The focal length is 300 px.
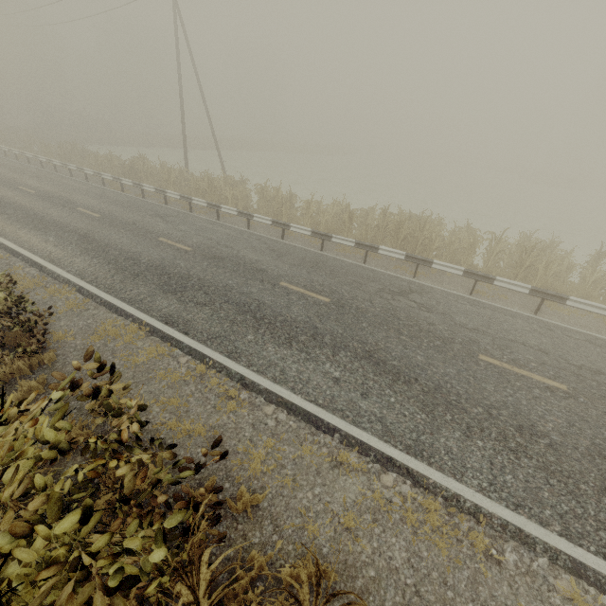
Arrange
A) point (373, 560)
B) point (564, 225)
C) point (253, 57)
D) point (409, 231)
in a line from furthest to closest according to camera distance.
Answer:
point (253, 57)
point (564, 225)
point (409, 231)
point (373, 560)

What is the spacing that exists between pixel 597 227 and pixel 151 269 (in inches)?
1375

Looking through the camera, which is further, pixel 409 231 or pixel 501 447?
pixel 409 231

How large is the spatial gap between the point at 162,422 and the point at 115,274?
6.03 metres

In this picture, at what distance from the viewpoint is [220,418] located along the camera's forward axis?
5543mm

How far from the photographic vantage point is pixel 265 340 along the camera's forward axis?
7.24 meters

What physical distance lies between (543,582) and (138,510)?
16.4 ft

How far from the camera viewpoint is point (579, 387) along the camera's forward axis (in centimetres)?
670

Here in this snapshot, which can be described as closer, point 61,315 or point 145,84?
point 61,315

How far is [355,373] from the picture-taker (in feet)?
21.4

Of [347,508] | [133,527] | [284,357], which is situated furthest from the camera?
[284,357]

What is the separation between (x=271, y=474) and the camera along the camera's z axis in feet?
15.6

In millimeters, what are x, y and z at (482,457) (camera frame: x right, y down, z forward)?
(3019, 2605, 5098)

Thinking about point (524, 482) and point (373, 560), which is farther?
point (524, 482)

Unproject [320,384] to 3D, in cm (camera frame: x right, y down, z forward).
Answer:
(36, 168, 620)

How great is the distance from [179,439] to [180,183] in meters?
18.8

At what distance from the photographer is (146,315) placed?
7.76 metres

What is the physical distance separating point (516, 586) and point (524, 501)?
1142mm

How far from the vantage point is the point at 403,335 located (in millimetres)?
7816

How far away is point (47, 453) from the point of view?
2.04 meters

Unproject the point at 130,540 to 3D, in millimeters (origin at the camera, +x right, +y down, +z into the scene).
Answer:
(-1142, 1567, 2002)
